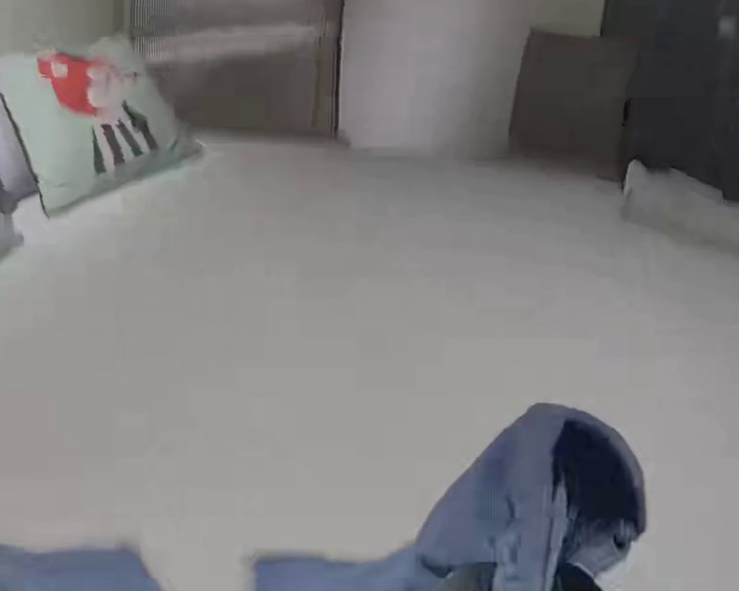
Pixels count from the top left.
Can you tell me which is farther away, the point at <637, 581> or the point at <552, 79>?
the point at <552, 79>

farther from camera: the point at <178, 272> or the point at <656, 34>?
the point at <656, 34>

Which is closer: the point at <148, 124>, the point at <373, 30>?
the point at <148, 124>

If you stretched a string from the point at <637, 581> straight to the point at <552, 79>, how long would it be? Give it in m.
approx. 1.709 m

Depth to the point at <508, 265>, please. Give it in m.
approx. 0.713 m

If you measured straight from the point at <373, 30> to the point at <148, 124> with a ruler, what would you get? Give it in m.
approx. 1.841 m

